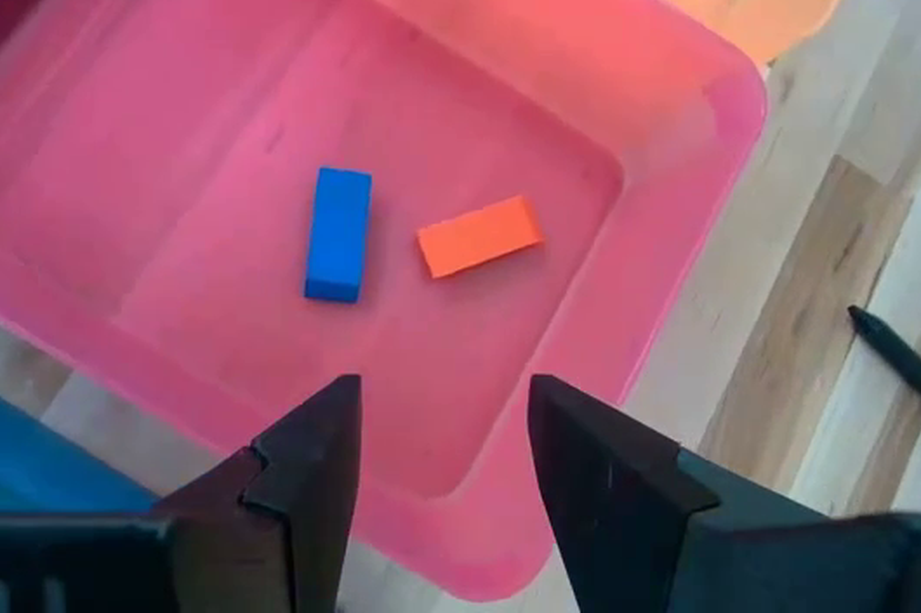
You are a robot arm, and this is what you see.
[INFO] the orange eraser at (487, 233) vertical offset from gripper line, end-effector frame: up: 0.7 centimeters
[INFO] the blue eraser at (339, 224) alignment move from the tool axis: left: 3.4 centimeters and up: 1.2 centimeters
[INFO] the orange eraser at (487, 233) sideways distance from gripper: right: 2.2 centimeters
[INFO] the pink bin at (96, 129) from gripper fingertips: 18.5 centimeters
